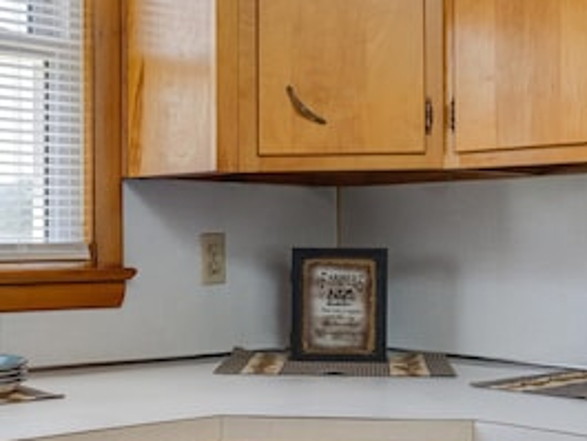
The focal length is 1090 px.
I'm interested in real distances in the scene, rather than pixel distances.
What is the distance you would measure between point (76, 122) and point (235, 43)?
1.37 feet

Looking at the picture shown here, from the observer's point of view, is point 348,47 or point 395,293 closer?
point 348,47

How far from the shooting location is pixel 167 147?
2194mm

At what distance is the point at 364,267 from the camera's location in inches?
91.1

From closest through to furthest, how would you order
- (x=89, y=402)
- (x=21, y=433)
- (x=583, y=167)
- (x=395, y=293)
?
(x=21, y=433) → (x=89, y=402) → (x=583, y=167) → (x=395, y=293)

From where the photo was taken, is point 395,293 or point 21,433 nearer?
point 21,433

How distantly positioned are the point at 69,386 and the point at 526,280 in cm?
98

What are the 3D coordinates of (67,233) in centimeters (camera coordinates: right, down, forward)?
(-47, 3, 228)

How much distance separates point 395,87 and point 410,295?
0.67 meters

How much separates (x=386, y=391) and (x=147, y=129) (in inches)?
29.6

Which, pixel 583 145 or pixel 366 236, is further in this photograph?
pixel 366 236

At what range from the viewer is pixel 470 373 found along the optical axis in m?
2.16

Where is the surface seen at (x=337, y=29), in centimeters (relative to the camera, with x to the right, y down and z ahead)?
(8, -36, 207)

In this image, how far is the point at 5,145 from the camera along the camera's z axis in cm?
219

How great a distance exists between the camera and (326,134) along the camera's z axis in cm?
208

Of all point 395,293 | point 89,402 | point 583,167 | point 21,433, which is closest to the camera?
point 21,433

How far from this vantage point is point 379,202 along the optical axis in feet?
8.68

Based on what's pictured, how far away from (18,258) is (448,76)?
3.04ft

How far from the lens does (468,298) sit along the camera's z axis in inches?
95.5

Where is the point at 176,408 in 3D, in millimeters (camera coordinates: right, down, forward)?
(-189, 305, 1753)

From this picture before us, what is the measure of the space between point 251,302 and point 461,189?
56cm

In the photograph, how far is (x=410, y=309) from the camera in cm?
256

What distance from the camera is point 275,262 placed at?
103 inches
